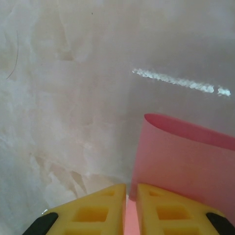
**How far left or right of the fingertips is the thin pink-red folded paper sheet at pixel (210, 181)?
(A) left by 0.030 m
(B) right by 0.030 m**
(B)

**Please tell me if, in the camera image, the end effector must shift up or down to be aimed at the thin pink-red folded paper sheet at pixel (210, 181).
(A) down
(B) up**
(B)

**What's the distance to the thin pink-red folded paper sheet at pixel (210, 181) from the camera position?
(A) 0.015 m
(B) 0.034 m
(C) 0.074 m**
(C)

